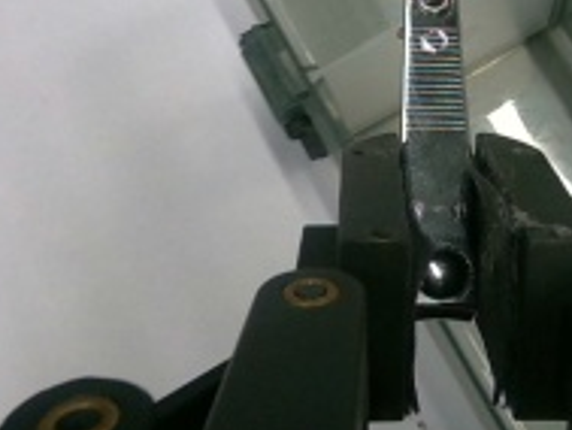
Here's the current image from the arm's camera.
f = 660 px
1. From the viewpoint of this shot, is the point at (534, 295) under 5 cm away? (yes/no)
No
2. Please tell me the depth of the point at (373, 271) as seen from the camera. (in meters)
~0.078 m
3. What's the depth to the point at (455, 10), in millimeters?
~111 mm
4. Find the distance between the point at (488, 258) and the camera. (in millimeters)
~82 mm
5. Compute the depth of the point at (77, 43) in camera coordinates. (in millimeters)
~195 mm
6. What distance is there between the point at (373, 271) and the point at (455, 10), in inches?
~2.3 in
